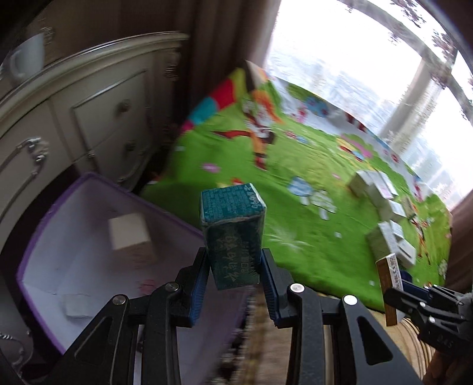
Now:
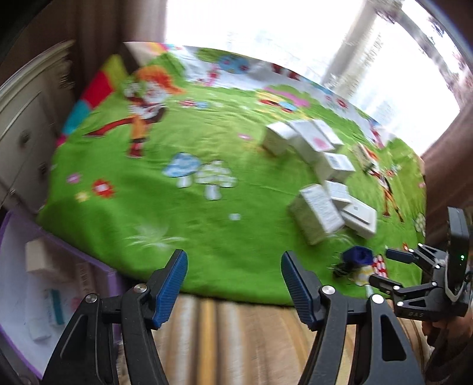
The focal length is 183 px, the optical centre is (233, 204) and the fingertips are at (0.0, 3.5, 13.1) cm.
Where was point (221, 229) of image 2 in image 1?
[330, 242]
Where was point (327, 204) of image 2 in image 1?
[392, 236]
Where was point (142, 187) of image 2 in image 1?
[273, 196]
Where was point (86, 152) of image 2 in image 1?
[218, 148]
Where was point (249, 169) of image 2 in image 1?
[343, 202]
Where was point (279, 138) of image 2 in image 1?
[363, 183]
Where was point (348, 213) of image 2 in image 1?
[399, 248]
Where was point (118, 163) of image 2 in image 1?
[249, 169]
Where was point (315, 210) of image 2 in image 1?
[386, 239]
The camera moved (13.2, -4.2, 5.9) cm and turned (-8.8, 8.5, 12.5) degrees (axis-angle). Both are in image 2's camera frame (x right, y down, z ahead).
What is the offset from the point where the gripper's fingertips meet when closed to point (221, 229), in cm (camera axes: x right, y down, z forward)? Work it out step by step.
In image 1: (330, 242)
Lens distortion: too large to triangulate
Depth by eye ≈ 21.7 cm
Right of the camera = (x - centre x) × depth / focal length = (221 - 233) × 21.7 / 183 = -1.4 cm
Down from the camera = (y - centre y) × depth / focal length = (229 - 204) × 21.7 / 183 = 3.0 cm
From the fingertips = (right, down, depth) - fingertips = (-1.4, 3.0, 21.7) - (0.0, 3.5, 13.1) = (-1.4, -0.5, 8.6) cm
Would closing now pinch that exact spot? no
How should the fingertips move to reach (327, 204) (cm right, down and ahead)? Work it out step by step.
In image 1: (392, 236)
Lens distortion: large, but it has little effect on this depth
Without the rotation = (392, 236) rotated by (8.8, -8.5, -12.5) degrees = (349, 177)
Parallax in y = 177 - 204 = -27 px
Pixels from centre = 177 - 204 = -27 px
Depth = (focal length × move down - pixels from centre × move ahead) / parallax = (183 × (-4.2) - (-27) × 5.9) / (-27) = (-768.6 - (-159.3)) / (-27) = -609.3 / (-27) = 22.6 cm
Right of the camera ≈ 12.9 cm
Down from the camera ≈ 0.0 cm
From the fingertips = (right, down, depth) - fingertips = (12.9, 0.0, 22.6) - (0.0, 3.5, 13.1) = (12.9, -3.5, 9.5) cm
Would closing now pinch that exact spot? no
